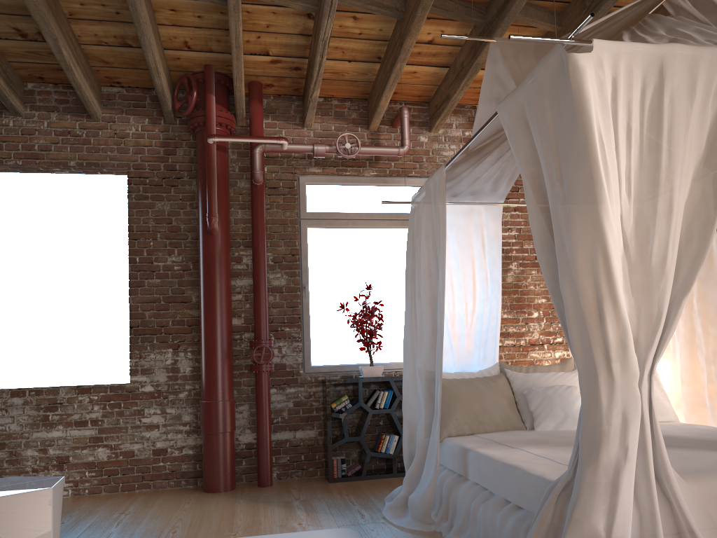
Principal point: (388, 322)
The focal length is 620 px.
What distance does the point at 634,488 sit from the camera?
85.0 inches

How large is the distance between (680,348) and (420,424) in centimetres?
187

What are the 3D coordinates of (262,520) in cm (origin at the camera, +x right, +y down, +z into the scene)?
(-81, 127, 396)

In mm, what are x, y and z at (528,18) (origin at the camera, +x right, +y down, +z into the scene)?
(969, -2137, 4345)

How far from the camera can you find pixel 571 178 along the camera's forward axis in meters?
2.21

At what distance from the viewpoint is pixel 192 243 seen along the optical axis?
525 centimetres

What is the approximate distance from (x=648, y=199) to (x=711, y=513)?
3.93ft

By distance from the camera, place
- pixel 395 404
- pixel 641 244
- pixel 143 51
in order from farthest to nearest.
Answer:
1. pixel 395 404
2. pixel 143 51
3. pixel 641 244

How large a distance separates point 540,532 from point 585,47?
1786 mm

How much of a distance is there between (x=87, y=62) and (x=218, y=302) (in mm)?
2088

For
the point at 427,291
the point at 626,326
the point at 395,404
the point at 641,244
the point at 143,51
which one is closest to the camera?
the point at 626,326

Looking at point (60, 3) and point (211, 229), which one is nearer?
point (60, 3)

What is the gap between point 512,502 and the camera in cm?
285

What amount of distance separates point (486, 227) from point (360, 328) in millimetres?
1466

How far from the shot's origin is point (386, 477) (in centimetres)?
517

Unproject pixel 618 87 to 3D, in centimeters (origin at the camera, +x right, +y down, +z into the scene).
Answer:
(81, -84, 219)

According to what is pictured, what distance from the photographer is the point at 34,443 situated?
4.90 meters

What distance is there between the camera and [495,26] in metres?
4.19

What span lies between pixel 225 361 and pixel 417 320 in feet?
5.88

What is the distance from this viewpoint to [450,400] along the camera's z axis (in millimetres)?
4008

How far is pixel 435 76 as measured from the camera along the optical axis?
529 centimetres

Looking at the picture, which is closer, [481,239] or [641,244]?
[641,244]

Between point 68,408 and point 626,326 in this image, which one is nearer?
point 626,326
